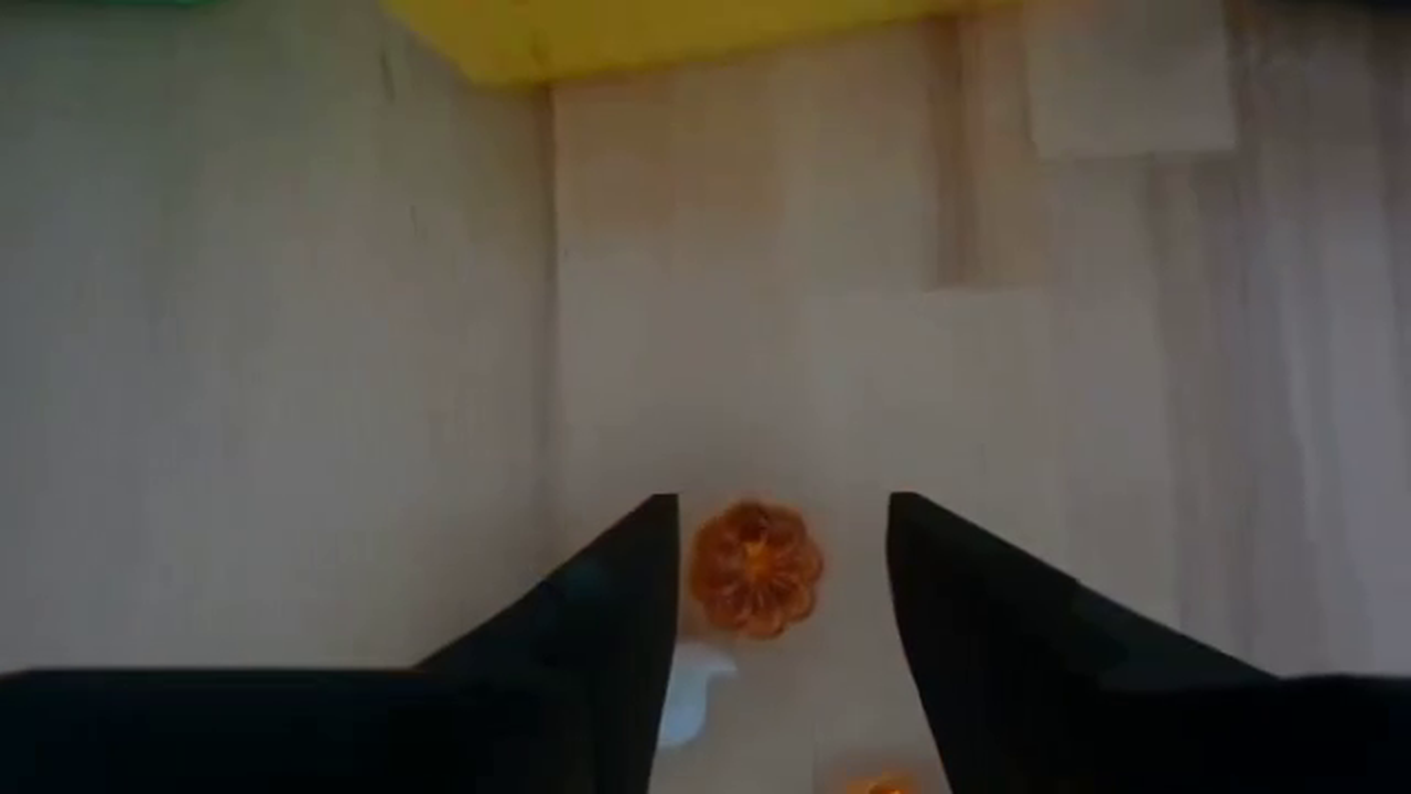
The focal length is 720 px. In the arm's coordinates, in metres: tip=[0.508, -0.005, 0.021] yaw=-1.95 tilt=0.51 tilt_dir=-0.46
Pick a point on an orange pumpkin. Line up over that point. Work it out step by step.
Orange pumpkin: at (757, 567)
Going straight down, the gripper lands at: (763, 519)
Offset right in the picture ≈ -0.001 m
Offset up in the picture ≈ -0.008 m
Picture right, in the arm's axes = (cos(yaw), sin(yaw)) = (cos(-1.95), sin(-1.95)) = (-0.370, -0.929)
Picture up, in the arm's axes = (-sin(yaw), cos(yaw)) = (0.929, -0.370)
Move = offset right × picture right + offset up × picture up = -0.001 × (-0.370, -0.929) + (-0.008) × (0.929, -0.370) = (-0.007, 0.004) m
Target = tip + move = (0.508, -0.005) + (-0.007, 0.004) = (0.501, -0.001) m
Distance to move = √((-0.007)² + 0.004²) = 0.008 m
Already lined up (within 0.02 m)? 0.008 < 0.02, so yes
